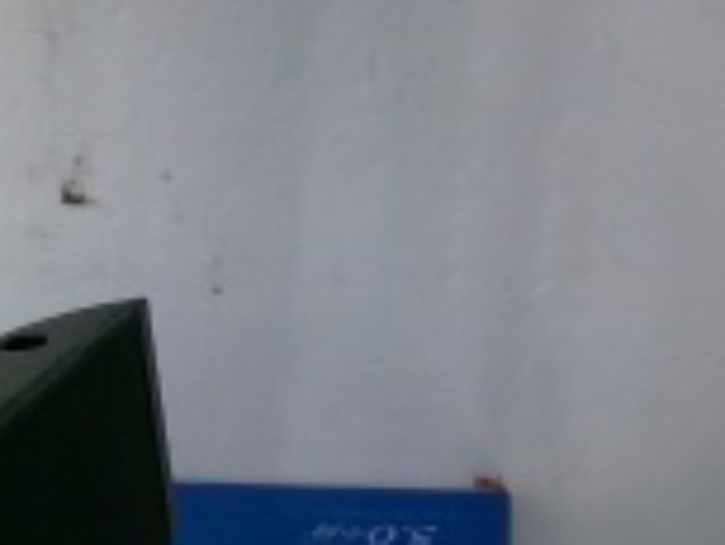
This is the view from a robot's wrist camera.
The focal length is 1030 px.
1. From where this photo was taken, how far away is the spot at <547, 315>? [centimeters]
approximately 27.7 cm
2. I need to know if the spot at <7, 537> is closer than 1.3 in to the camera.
no
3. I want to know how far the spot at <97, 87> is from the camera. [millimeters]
approximately 280 mm
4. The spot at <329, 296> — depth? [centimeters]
approximately 28.4 cm
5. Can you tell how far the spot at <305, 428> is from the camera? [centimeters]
approximately 29.4 cm
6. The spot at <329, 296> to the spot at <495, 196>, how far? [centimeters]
approximately 5.2 cm
